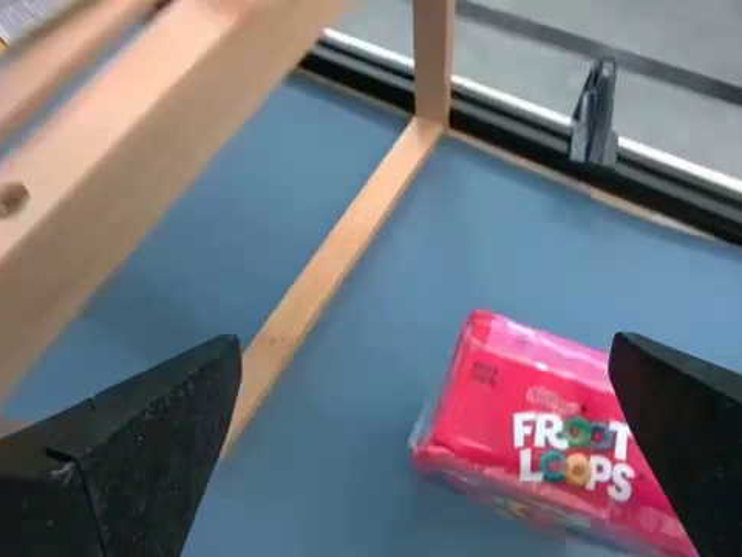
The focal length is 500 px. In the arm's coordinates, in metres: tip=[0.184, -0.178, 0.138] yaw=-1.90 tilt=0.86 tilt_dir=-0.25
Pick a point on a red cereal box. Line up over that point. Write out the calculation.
Red cereal box: at (521, 438)
Where the gripper would land: (437, 395)
Gap right in the picture ~ 0.020 m
Gap up in the picture ~ -0.012 m
Picture right, in the arm's axes = (cos(yaw), sin(yaw)) = (cos(-1.90), sin(-1.90)) = (-0.323, -0.946)
Picture up, in the arm's axes = (-sin(yaw), cos(yaw)) = (0.946, -0.323)
Move = gap right * picture right + gap up * picture up = 0.020 * (-0.323, -0.946) + (-0.012) * (0.946, -0.323) = (-0.018, -0.015) m
Goal = tip + move = (0.184, -0.178) + (-0.018, -0.015) = (0.166, -0.193) m
Distance to move = sqrt((-0.018)**2 + (-0.015)**2) = 0.023 m
Already lined up (within 0.02 m)? 0.023 >= 0.02, so no
